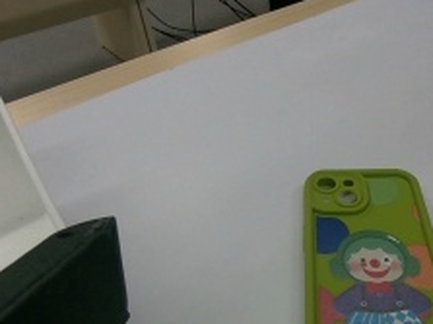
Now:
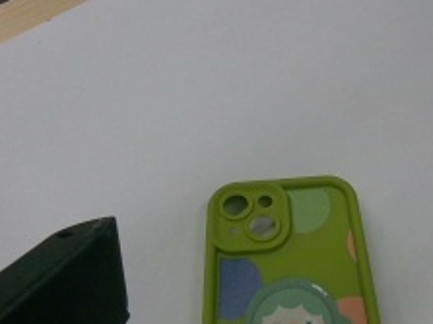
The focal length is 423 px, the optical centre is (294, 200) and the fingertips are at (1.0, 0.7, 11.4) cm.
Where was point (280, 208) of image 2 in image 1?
[361, 188]
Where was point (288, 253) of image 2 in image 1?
[368, 215]
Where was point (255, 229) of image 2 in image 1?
[342, 199]
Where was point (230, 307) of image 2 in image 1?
[325, 246]
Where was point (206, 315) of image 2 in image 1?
[308, 250]
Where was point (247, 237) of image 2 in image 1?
[336, 204]
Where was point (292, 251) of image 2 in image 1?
[371, 214]
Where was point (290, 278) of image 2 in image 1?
[370, 231]
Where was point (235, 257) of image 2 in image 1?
[327, 216]
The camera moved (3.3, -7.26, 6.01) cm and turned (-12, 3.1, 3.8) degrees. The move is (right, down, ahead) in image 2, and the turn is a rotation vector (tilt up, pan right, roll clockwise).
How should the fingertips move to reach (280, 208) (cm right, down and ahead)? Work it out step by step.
Match in image 1: (361, 188)
Lens distortion: small
Corrected for the turn = (361, 188) rotated by (12, -3.1, -3.8) degrees = (335, 94)
Shift in y = 94 − 208 = -114 px
Pixels from centre = 94 − 200 = -106 px
Depth = (focal length × move down − pixels from centre × move ahead) ÷ shift = (423 × (-7.26) − (-106) × 6.01) ÷ (-114) = (-3070.98 − (-637.06)) ÷ (-114) = -2433.92 ÷ (-114) = 21.4 cm
Right of the camera = (x − centre x) × depth ÷ focal length = (280 − 294) × 21.4 ÷ 423 = -0.7 cm
Down from the camera = (y − centre y) × depth ÷ focal length = (208 − 200) × 21.4 ÷ 423 = 0.4 cm
From the fingertips = (right, down, depth) − fingertips = (-0.7, 0.4, 21.4) − (1.0, 0.7, 11.4) = (-1.7, -0.3, 10.0) cm
Between the fingers? no
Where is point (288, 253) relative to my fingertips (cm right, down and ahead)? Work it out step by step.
Match in image 1: (368, 215)
Lens distortion: small
Corrected for the turn = (368, 215) rotated by (12, -3.1, -3.8) degrees = (343, 122)
Shift in y = 122 − 253 = -131 px
Pixels from centre = 122 − 200 = -78 px
Depth = (focal length × move down − pixels from centre × move ahead) ÷ shift = (423 × (-7.26) − (-78) × 6.01) ÷ (-131) = (-3070.98 − (-468.78)) ÷ (-131) = -2602.2 ÷ (-131) = 19.9 cm
Right of the camera = (x − centre x) × depth ÷ focal length = (288 − 294) × 19.9 ÷ 423 = -0.3 cm
Down from the camera = (y − centre y) × depth ÷ focal length = (253 − 200) × 19.9 ÷ 423 = 2.5 cm
From the fingertips = (right, down, depth) − fingertips = (-0.3, 2.5, 19.9) − (1.0, 0.7, 11.4) = (-1.3, 1.8, 8.5) cm
Between the fingers? no
